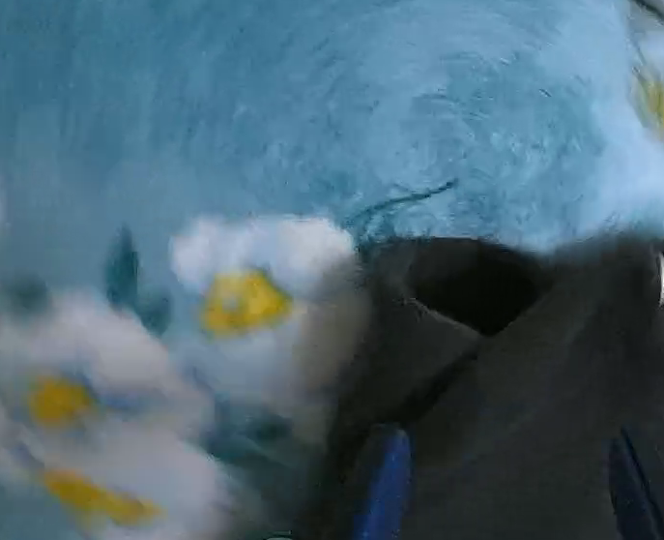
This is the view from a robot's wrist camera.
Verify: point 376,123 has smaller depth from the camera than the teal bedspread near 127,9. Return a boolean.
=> False
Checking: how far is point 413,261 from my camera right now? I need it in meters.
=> 0.220 m
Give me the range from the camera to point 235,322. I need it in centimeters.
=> 21.1 cm
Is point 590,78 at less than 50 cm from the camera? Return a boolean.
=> True
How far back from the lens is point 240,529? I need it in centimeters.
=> 22.6 cm
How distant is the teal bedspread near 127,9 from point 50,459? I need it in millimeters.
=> 156 mm
